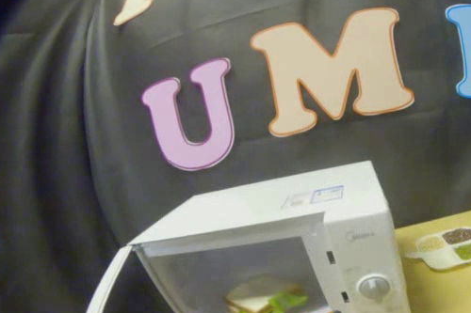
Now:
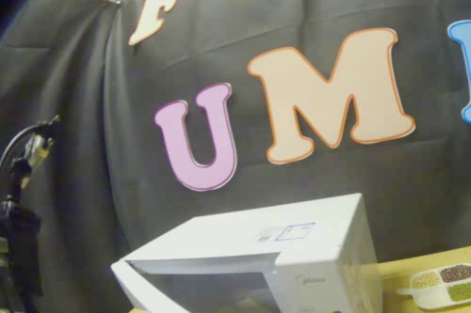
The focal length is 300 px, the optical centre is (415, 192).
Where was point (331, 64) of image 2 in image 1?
[335, 40]
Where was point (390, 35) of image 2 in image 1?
[392, 14]
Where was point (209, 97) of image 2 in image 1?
[205, 72]
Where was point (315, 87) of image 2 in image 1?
[319, 61]
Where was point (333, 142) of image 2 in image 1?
[336, 114]
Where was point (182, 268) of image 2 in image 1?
[203, 244]
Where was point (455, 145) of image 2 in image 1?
[449, 117]
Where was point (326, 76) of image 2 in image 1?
[330, 51]
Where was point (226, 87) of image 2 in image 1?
[225, 62]
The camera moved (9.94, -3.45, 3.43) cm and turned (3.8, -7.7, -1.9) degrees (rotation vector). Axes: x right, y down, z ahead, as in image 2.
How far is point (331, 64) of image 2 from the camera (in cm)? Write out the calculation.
Match in image 1: (335, 40)
Lens distortion: too large to triangulate
Estimated depth ≈ 61.0 cm
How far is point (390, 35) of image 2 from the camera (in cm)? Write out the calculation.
Match in image 1: (392, 14)
Lens distortion: too large to triangulate
Estimated depth ≈ 60.4 cm
